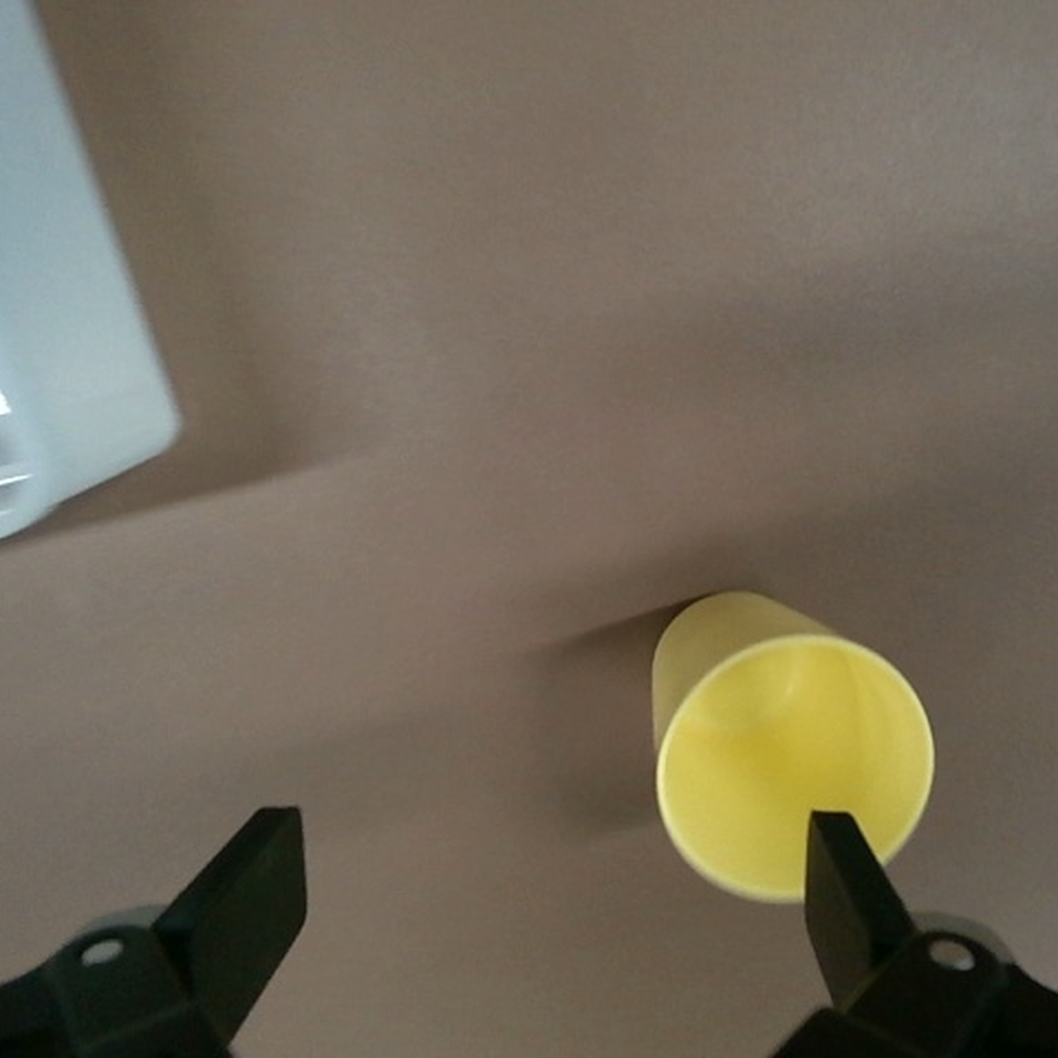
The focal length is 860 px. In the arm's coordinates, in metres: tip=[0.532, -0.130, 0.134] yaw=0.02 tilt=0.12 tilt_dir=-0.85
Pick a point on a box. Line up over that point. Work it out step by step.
Box: at (7, 355)
Spot straight below the gripper: (549, 647)
Error right in the image ≈ -0.111 m
Error up in the image ≈ 0.099 m
Image right, in the arm's axes = (cos(yaw), sin(yaw)) = (cos(0.02), sin(0.02)) = (1.000, 0.020)
Image up, in the arm's axes = (-sin(yaw), cos(yaw)) = (-0.020, 1.000)
Move = error right · image right + error up · image up = -0.111 · (1.000, 0.020) + 0.099 · (-0.020, 1.000) = (-0.113, 0.097) m
New position = tip + move = (0.532, -0.130) + (-0.113, 0.097) = (0.419, -0.033) m
Length of the move = √((-0.113)² + 0.097²) = 0.149 m
Lined up already (within 0.02 m)? 0.149 ≥ 0.02, so no
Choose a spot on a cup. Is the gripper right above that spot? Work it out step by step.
Cup: at (790, 757)
Spot straight below the gripper: (549, 647)
Error right in the image ≈ 0.078 m
Error up in the image ≈ -0.033 m
Image right, in the arm's axes = (cos(yaw), sin(yaw)) = (cos(0.02), sin(0.02)) = (1.000, 0.020)
Image up, in the arm's axes = (-sin(yaw), cos(yaw)) = (-0.020, 1.000)
Move = error right · image right + error up · image up = 0.078 · (1.000, 0.020) + (-0.033) · (-0.020, 1.000) = (0.079, -0.031) m
New position = tip + move = (0.532, -0.130) + (0.079, -0.031) = (0.611, -0.161) m
Length of the move = √(0.079² + (-0.031)²) = 0.085 m
Lined up (within 0.02 m)? 0.085 ≥ 0.02, so no
